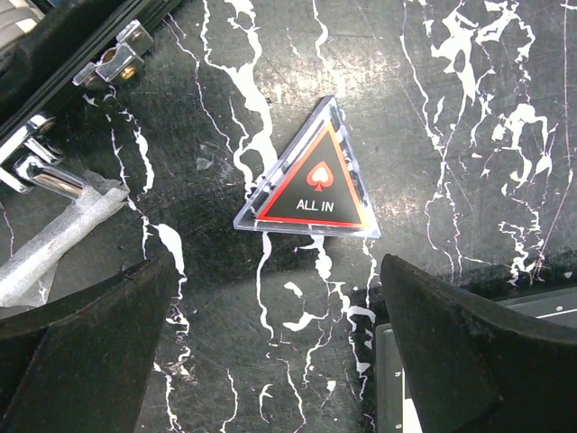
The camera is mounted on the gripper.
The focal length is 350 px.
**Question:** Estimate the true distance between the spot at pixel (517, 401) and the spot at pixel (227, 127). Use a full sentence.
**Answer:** The direct distance between the spot at pixel (517, 401) and the spot at pixel (227, 127) works out to 5.3 in.

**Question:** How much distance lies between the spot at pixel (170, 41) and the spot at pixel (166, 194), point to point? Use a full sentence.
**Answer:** The straight-line distance between the spot at pixel (170, 41) and the spot at pixel (166, 194) is 2.5 in.

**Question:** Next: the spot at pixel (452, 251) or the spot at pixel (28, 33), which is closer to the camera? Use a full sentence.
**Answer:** In the depth comparison of the spot at pixel (452, 251) and the spot at pixel (28, 33), the closer one is the spot at pixel (28, 33).

